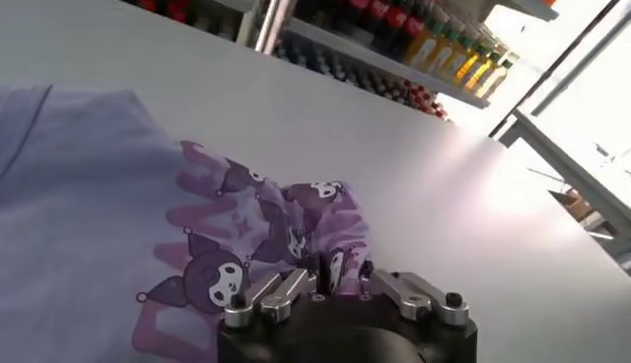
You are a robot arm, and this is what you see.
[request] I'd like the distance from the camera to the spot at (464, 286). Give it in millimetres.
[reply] About 319 mm
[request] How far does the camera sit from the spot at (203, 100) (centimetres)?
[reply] About 33.8 cm
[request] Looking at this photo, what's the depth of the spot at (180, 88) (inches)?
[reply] About 13.1 in
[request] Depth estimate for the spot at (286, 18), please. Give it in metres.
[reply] About 0.838 m
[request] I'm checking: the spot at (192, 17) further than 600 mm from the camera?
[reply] Yes
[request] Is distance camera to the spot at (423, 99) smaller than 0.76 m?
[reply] No
